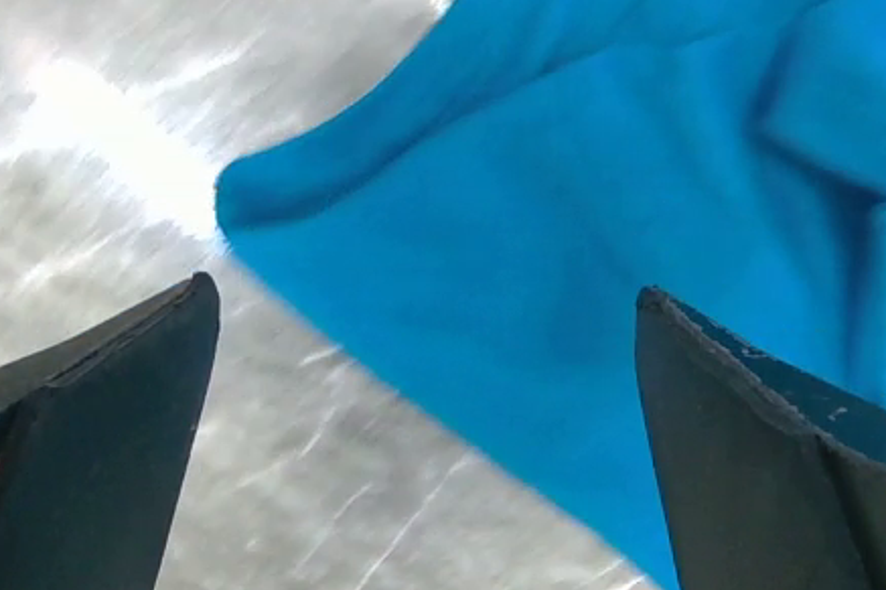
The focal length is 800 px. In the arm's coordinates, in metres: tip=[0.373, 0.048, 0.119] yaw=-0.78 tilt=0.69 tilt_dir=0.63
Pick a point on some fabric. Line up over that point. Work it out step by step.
Fabric: at (726, 76)
Spot straight below the gripper: (395, 196)
Gap right in the image ≈ 0.105 m
Gap up in the image ≈ 0.039 m
Image right, in the arm's axes = (cos(yaw), sin(yaw)) = (cos(-0.78), sin(-0.78)) = (0.711, -0.703)
Image up, in the arm's axes = (-sin(yaw), cos(yaw)) = (0.703, 0.711)
Move = gap right * image right + gap up * image up = 0.105 * (0.711, -0.703) + 0.039 * (0.703, 0.711) = (0.102, -0.046) m
Target = tip + move = (0.373, 0.048) + (0.102, -0.046) = (0.475, 0.002) m
Length of the move = sqrt(0.102^2 + (-0.046)^2) = 0.112 m
Lined up before the move (within 0.02 m)? 0.112 >= 0.02, so no
